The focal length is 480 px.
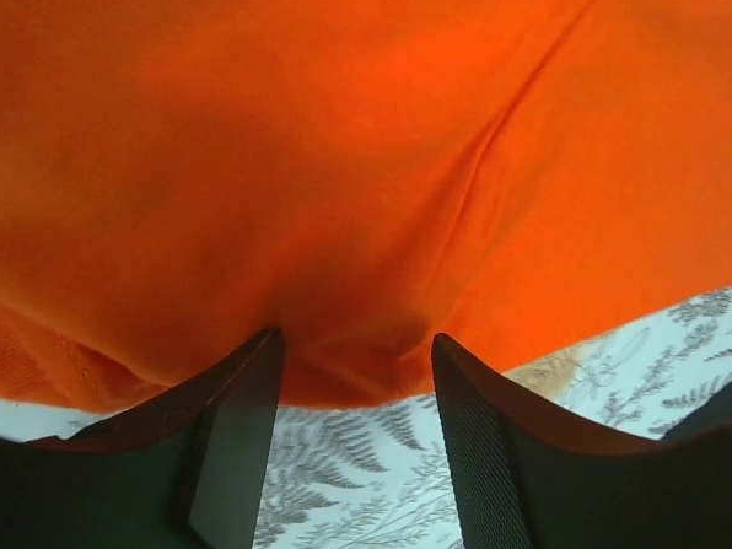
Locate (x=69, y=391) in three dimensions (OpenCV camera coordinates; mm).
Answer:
(-82, 32, 130)

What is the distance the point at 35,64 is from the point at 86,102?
0.43 inches

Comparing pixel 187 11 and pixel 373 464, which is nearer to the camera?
pixel 187 11

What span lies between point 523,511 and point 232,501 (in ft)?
0.19

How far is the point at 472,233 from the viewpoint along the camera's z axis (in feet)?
0.49

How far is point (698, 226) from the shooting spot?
0.587ft

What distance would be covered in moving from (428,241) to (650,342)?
132 mm

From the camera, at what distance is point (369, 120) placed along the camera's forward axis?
123mm

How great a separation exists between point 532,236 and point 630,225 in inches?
1.54

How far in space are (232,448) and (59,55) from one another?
8.8cm

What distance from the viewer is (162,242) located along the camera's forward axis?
0.406 feet

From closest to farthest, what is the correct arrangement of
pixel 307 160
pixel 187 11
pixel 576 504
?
1. pixel 576 504
2. pixel 187 11
3. pixel 307 160

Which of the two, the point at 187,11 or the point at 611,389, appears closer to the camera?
the point at 187,11

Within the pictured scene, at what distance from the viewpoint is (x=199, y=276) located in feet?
0.43

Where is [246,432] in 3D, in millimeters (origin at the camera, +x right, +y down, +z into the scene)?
(-26, 35, 105)

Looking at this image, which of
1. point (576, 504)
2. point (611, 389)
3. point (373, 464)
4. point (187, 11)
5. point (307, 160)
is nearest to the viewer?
point (576, 504)

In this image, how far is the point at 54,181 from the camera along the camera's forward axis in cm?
10.9

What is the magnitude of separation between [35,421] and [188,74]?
11.1 cm

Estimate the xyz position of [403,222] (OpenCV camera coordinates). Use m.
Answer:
(0.011, -0.015, 0.141)

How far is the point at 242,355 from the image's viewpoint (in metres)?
0.12

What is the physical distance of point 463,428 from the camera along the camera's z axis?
0.330 ft

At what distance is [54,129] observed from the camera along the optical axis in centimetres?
10.4

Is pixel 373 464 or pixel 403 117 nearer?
pixel 403 117
